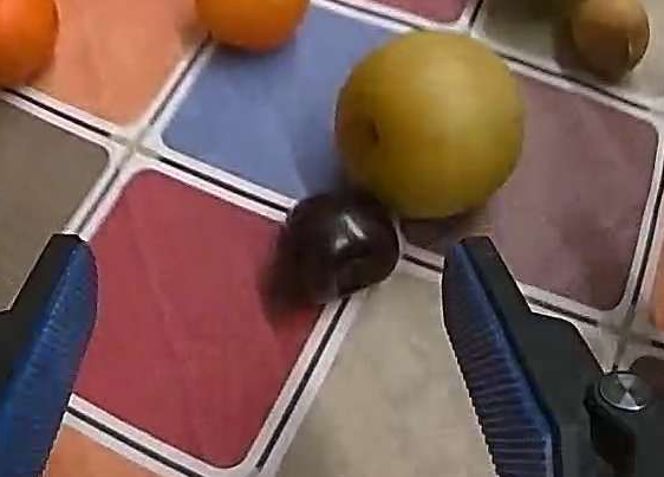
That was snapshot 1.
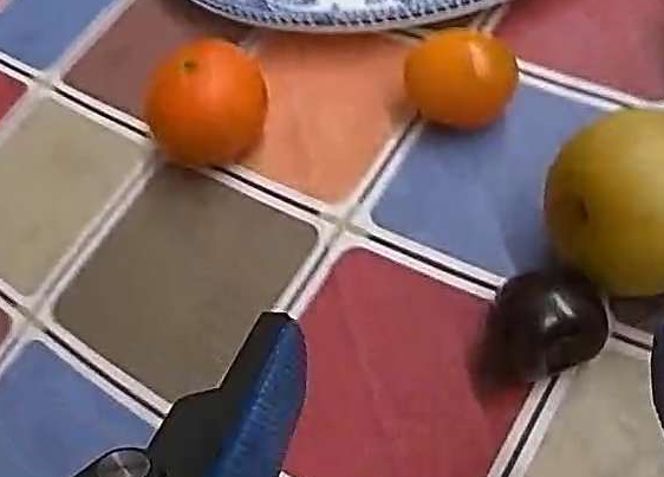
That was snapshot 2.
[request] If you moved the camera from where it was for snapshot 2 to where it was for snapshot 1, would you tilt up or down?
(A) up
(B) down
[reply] (B)
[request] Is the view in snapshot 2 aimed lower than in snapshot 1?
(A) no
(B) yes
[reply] (A)
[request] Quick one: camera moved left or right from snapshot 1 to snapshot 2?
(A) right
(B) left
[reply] (B)
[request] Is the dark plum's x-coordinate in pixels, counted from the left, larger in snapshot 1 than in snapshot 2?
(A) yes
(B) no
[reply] (B)
